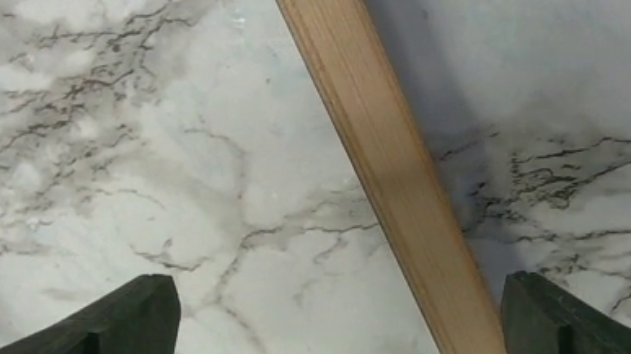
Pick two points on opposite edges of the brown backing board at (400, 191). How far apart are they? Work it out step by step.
Real size ≈ 1.8 cm
Opposite edges: (372, 204), (436, 176)
Size in the image = √((436 − 372)² + (204 − 176)²) = 70 px
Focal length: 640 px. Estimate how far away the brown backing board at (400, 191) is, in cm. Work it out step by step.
Distance = focal length × real size / size in the image = 640 × 1.8 / 70 = 16.5 cm
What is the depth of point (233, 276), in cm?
23.0
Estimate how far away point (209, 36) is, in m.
0.19
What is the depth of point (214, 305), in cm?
24.0
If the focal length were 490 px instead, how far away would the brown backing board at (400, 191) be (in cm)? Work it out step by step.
Distance = focal length × real size / size in the image = 490 × 1.8 / 70 = 12.6 cm
